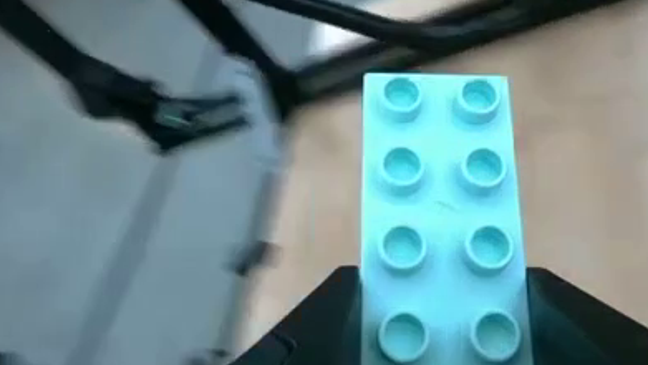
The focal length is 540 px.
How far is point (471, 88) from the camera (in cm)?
11.9
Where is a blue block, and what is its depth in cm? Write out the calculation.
Position in the image: (444, 271)
Edges: (361, 228), (518, 226)
Span in pixels = √((518 - 361)² + (228 - 226)²) = 157 px
True span ≈ 3.1 cm
Distance from the camera = focal length × true span / span in pixels = 540 × 3.1 / 157 = 10.7 cm
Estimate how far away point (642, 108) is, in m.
0.487
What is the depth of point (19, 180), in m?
3.322
